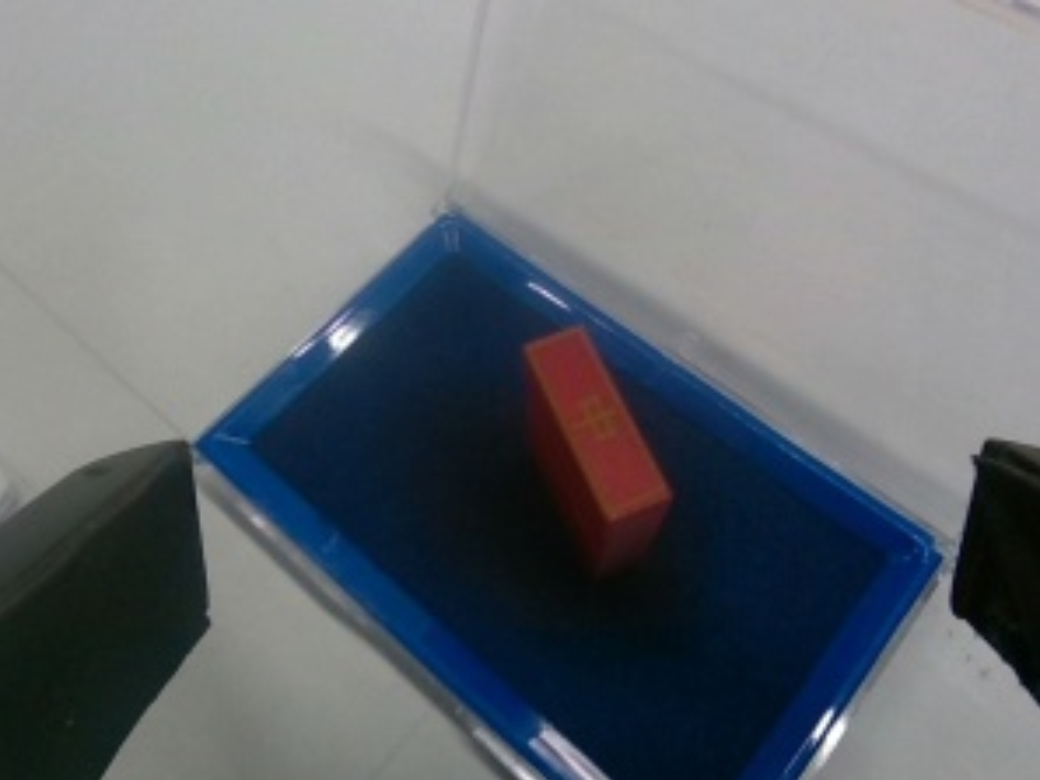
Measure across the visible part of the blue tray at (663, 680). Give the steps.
Actual size ≈ 13.2 cm
Opposite edges: (290, 357), (831, 726)
Apparent size = sqrt((831 - 290)^2 + (726 - 357)^2) = 655 px
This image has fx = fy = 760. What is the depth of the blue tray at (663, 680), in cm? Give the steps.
Distance = focal length * actual size / apparent size = 760 * 13.2 / 655 = 15.3 cm
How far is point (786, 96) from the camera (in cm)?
21.7
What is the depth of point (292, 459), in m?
0.162
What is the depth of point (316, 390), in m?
0.169
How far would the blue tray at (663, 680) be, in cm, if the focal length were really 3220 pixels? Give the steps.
Distance = focal length * actual size / apparent size = 3220 * 13.2 / 655 = 64.9 cm
